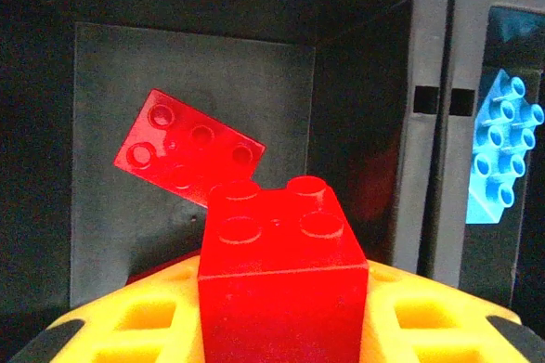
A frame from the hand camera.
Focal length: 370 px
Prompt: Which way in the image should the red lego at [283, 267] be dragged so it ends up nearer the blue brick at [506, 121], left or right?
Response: right

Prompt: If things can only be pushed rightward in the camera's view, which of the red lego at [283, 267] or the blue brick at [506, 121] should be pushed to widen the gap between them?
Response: the blue brick

